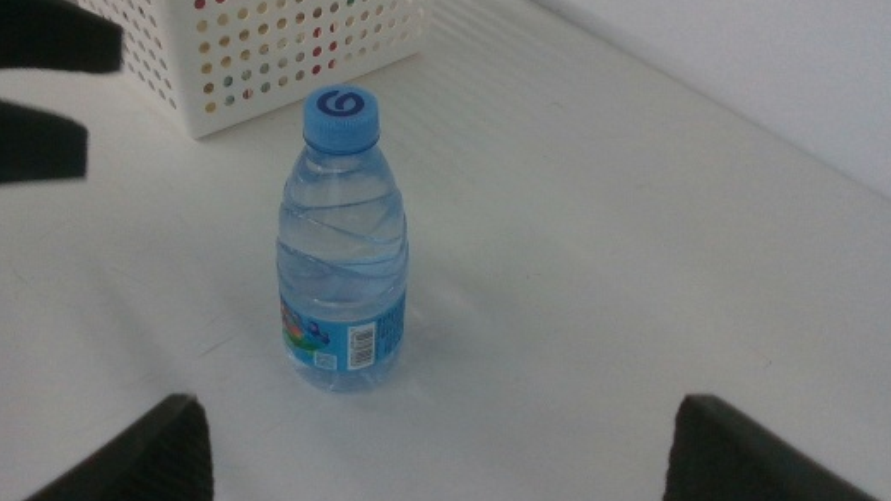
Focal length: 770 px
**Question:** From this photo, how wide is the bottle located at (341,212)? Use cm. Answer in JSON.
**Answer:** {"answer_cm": 5.8}

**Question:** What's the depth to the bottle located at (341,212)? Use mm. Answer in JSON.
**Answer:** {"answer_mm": 326}

